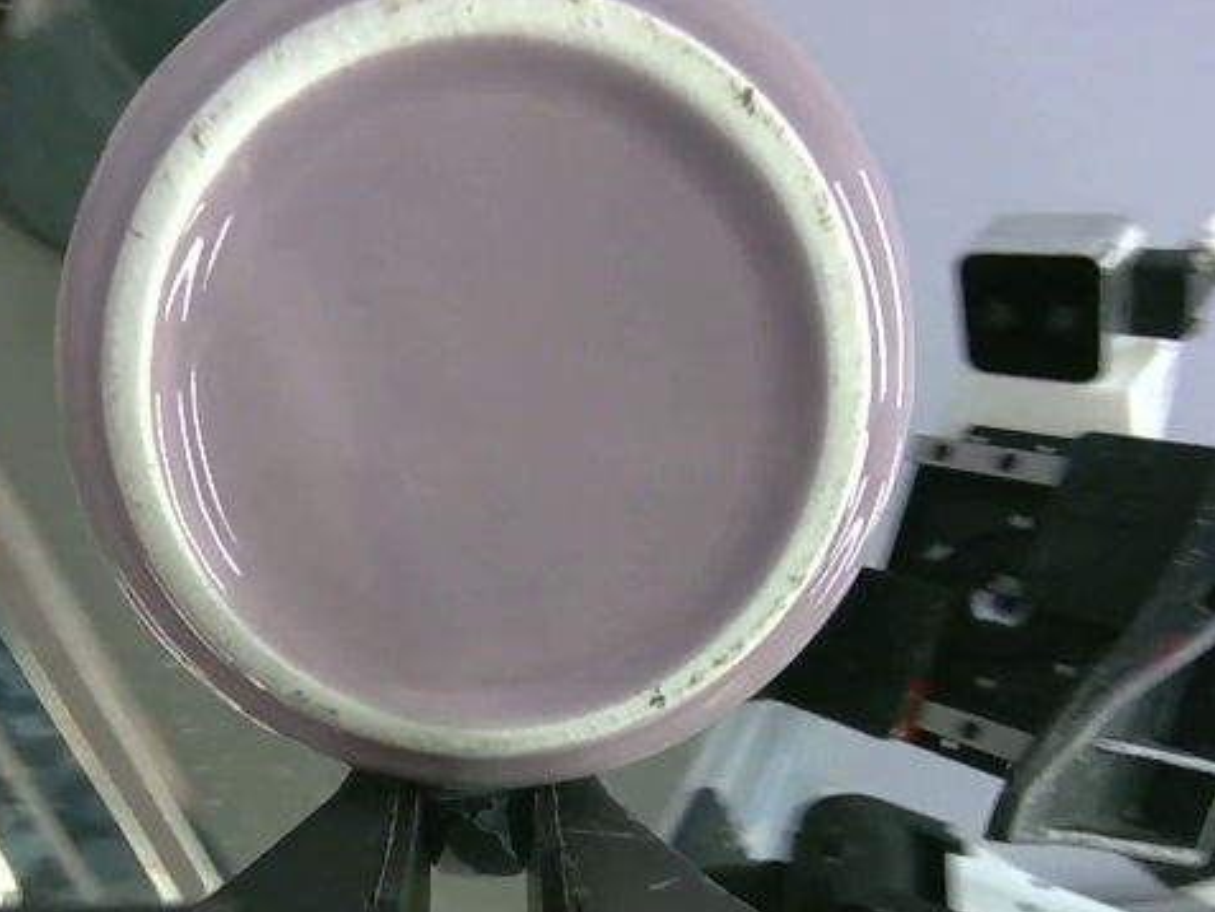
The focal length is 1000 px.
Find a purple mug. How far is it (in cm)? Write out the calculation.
Position in the image: (487, 365)
Endpoints: (62, 389), (908, 389)
Span in the image = 908 − 62 = 846 px
Real span ≈ 8.1 cm
Depth = focal length × real span / span in the image = 1000 × 8.1 / 846 = 9.6 cm
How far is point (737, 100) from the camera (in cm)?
8.5
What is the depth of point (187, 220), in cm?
9.0
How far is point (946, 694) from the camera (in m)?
0.301
